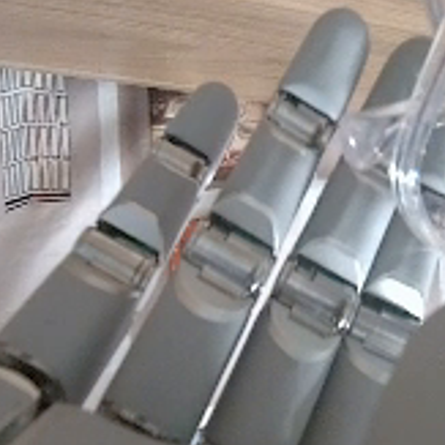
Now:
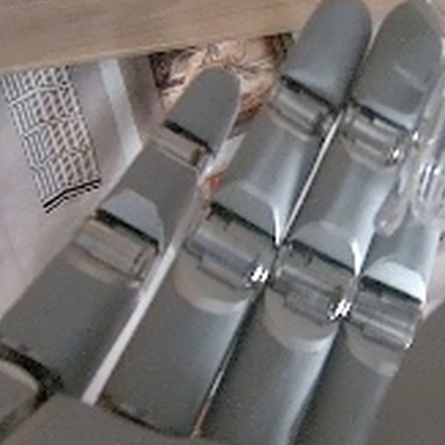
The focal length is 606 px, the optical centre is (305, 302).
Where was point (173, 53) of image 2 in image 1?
[173, 94]
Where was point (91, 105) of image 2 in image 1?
[80, 119]
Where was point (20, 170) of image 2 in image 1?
out of view
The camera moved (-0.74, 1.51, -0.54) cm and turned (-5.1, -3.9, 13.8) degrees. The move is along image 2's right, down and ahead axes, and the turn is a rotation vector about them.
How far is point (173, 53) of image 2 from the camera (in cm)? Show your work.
Same point in image 1: (173, 94)
Lens distortion: small, but non-square pixels can throw off triangulation
Depth by eye ≈ 59.1 cm
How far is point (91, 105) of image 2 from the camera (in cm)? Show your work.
Same point in image 1: (80, 119)
Lens distortion: small, but non-square pixels can throw off triangulation
Depth by eye ≈ 58.8 cm
